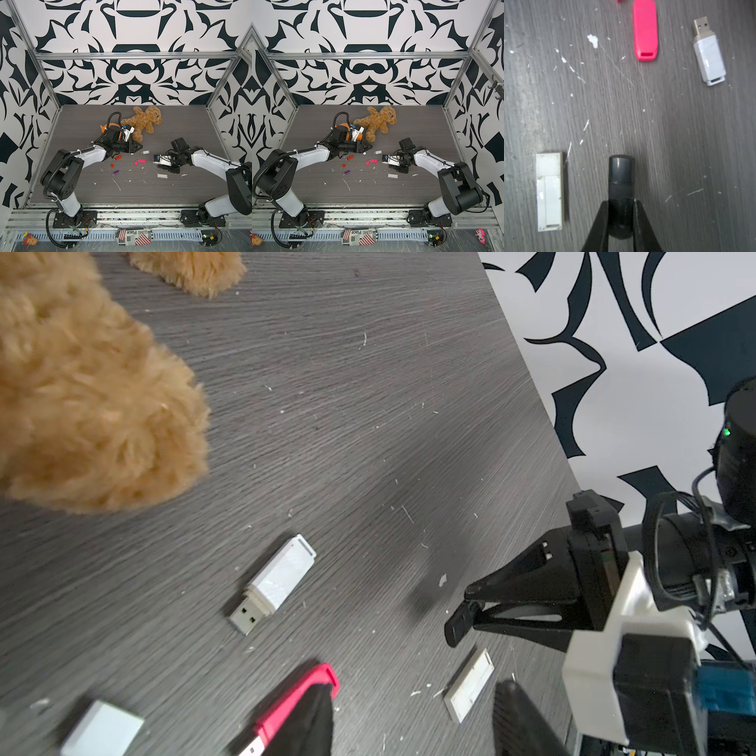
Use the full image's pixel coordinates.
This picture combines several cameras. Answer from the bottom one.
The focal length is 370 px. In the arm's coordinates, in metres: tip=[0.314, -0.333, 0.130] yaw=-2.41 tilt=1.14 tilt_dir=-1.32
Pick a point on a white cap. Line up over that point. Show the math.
White cap: pixel (101, 733)
Spot straight below the gripper: (225, 702)
Gap right in the picture ≈ -0.044 m
Gap up in the picture ≈ -0.009 m
Picture right, in the arm's axes = (cos(yaw), sin(yaw)) = (cos(-2.41), sin(-2.41)) = (-0.744, -0.668)
Picture up, in the arm's axes = (-sin(yaw), cos(yaw)) = (0.668, -0.744)
Move = gap right × picture right + gap up × picture up = -0.044 × (-0.744, -0.668) + (-0.009) × (0.668, -0.744) = (0.027, 0.036) m
Goal = tip + move = (0.314, -0.333) + (0.027, 0.036) = (0.341, -0.297) m
Length of the move = √(0.027² + 0.036²) = 0.045 m
Lined up already (within 0.02 m)? 0.045 ≥ 0.02, so no
